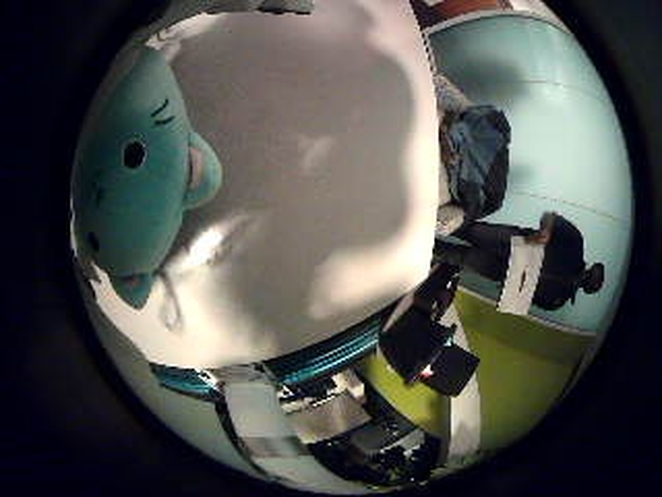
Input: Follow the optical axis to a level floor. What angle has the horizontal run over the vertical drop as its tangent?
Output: 35°
